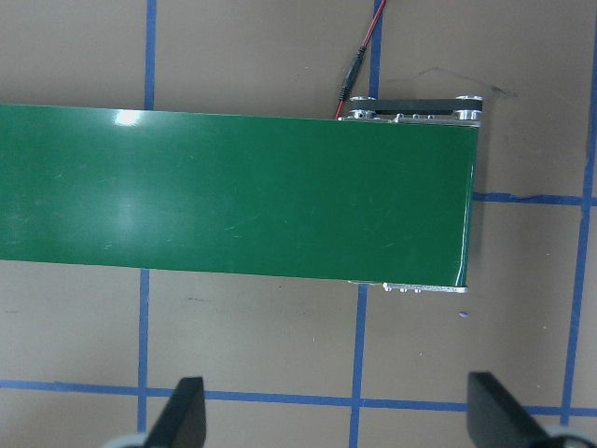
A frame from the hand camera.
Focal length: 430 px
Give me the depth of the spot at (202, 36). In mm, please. 459
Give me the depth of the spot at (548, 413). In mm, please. 489
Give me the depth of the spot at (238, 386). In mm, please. 490
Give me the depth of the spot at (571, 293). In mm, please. 477
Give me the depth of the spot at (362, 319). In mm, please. 482
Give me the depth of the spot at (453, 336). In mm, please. 483
